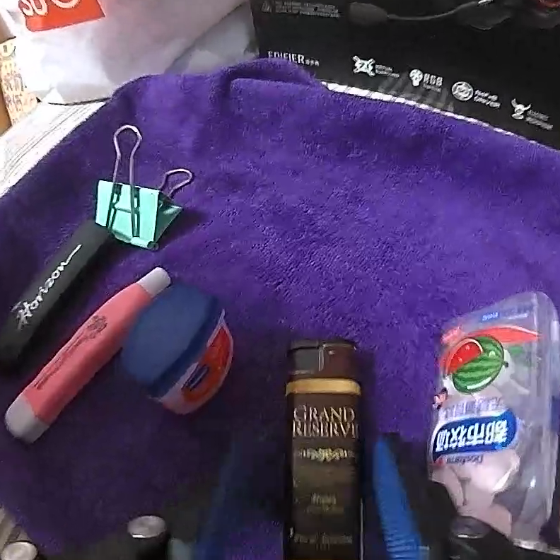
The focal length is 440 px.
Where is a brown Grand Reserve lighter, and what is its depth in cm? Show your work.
Location: (324, 391)
Endpoints: (288, 460), (360, 460)
Apparent size = 360 - 288 = 72 px
Actual size ~ 2.1 cm
Depth = focal length * actual size / apparent size = 440 * 2.1 / 72 = 12.8 cm
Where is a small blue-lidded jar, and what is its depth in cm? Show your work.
Location: (178, 346)
Endpoints: (149, 394), (216, 298)
Apparent size = sqrt((216 - 149)**2 + (394 - 298)**2) = 117 px
Actual size ~ 3.4 cm
Depth = focal length * actual size / apparent size = 440 * 3.4 / 117 = 12.8 cm
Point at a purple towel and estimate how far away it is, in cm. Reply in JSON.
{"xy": [370, 222], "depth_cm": 17.9}
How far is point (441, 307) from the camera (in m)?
0.155
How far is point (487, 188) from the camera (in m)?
0.169
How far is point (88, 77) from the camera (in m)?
0.250
